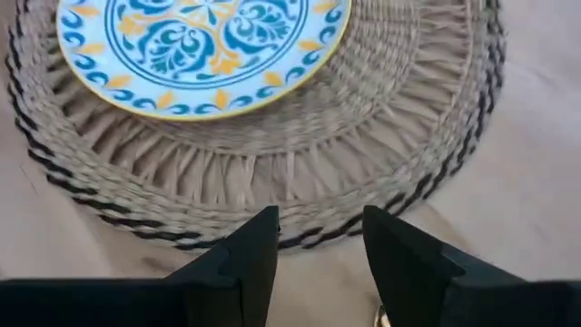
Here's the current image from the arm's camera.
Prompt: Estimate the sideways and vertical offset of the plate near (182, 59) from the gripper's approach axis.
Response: 89 mm to the left and 53 mm up

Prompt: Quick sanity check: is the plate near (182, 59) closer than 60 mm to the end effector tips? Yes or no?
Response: No

